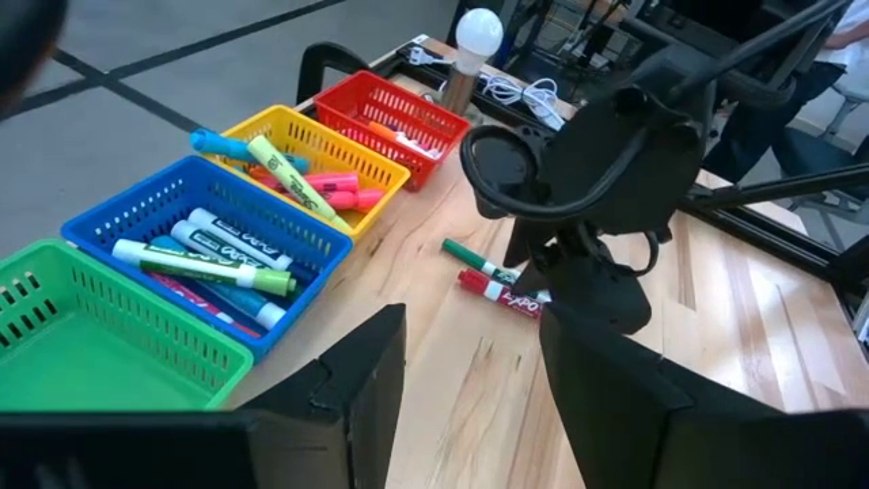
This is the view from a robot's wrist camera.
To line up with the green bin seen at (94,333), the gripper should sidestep left.
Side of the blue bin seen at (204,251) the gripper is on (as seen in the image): right
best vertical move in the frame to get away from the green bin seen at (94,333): up
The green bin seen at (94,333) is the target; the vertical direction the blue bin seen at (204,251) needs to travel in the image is down.
